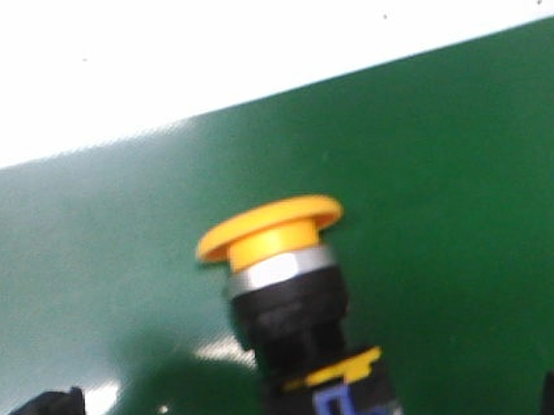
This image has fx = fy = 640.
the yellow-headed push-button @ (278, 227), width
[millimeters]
12 mm
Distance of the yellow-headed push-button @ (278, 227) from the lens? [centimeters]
15.6 cm
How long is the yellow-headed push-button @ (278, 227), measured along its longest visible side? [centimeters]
4.0 cm
